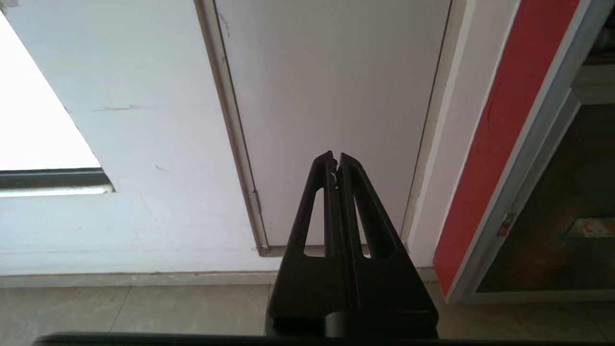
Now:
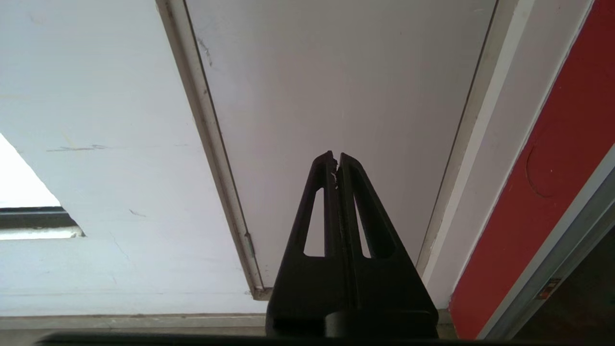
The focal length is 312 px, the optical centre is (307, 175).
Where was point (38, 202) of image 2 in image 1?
[77, 164]
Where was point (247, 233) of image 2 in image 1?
[254, 190]
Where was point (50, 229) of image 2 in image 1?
[84, 187]
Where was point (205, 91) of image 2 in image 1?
[224, 59]
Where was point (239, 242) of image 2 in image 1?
[248, 199]
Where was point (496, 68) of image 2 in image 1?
[459, 39]
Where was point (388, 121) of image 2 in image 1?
[373, 86]
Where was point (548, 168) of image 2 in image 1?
[501, 120]
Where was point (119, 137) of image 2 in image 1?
[152, 98]
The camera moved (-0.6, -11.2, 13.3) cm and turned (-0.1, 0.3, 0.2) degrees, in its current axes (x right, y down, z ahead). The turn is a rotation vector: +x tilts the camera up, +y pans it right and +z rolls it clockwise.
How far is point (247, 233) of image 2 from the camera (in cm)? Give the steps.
Same point in image 1: (254, 190)
Lens distortion: small
Corrected for the turn = (254, 190) rotated by (0.1, -0.3, -0.2) degrees = (252, 190)
Shift in y = 190 − 233 = -43 px
Pixels from centre = 190 − 175 = 15 px
Depth = (focal length × move down − pixels from centre × move ahead) ÷ shift = (312 × (-11.2) − 15 × 13.3) ÷ (-43) = (-3494.4 − 199.5) ÷ (-43) = -3693.9 ÷ (-43) = 85.9 cm
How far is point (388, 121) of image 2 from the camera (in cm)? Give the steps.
Same point in image 1: (373, 86)
Lens distortion: small
Corrected for the turn = (373, 86) rotated by (0.1, -0.3, -0.2) degrees = (371, 85)
Shift in y = 85 − 121 = -36 px
Pixels from centre = 85 − 175 = -90 px
Depth = (focal length × move down − pixels from centre × move ahead) ÷ shift = (312 × (-11.2) − (-90) × 13.3) ÷ (-36) = (-3494.4 − (-1197)) ÷ (-36) = -2297.4 ÷ (-36) = 63.8 cm
